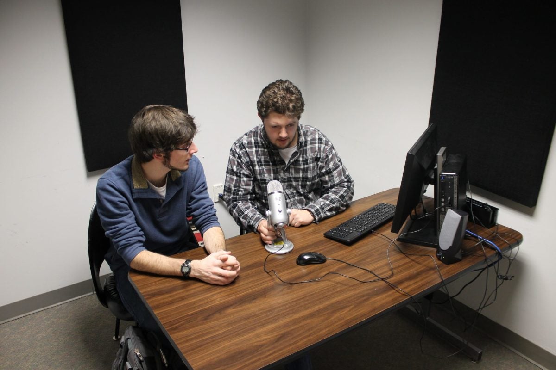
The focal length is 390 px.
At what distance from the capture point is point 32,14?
2.12 metres

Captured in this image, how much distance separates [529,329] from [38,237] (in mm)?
2866

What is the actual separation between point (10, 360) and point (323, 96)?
267 centimetres

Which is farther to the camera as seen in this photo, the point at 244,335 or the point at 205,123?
the point at 205,123

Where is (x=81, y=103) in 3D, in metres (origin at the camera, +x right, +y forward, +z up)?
(-1.17, 2.32, 0.48)

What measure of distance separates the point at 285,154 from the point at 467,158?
0.99 metres

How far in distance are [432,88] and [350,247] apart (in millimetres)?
1189

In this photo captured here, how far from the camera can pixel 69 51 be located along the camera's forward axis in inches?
87.7

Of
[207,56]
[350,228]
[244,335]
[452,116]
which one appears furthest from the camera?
[207,56]

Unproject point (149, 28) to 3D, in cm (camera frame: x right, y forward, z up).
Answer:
(-81, 246, 99)

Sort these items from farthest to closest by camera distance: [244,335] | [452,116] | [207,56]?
[207,56], [452,116], [244,335]

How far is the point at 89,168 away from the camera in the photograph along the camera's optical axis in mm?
2449

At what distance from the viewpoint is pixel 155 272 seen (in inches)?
58.8

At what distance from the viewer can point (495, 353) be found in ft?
6.98

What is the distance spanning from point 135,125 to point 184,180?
0.34m

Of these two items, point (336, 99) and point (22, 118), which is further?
point (336, 99)

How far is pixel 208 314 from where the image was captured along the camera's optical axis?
127 centimetres

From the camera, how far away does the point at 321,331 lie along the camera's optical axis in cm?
117

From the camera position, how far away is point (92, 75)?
2.32 meters

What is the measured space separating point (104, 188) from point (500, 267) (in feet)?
6.66

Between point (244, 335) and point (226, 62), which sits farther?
point (226, 62)

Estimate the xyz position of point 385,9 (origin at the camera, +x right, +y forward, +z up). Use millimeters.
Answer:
(681, 2484, 1117)

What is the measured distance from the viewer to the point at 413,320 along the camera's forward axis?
2379mm
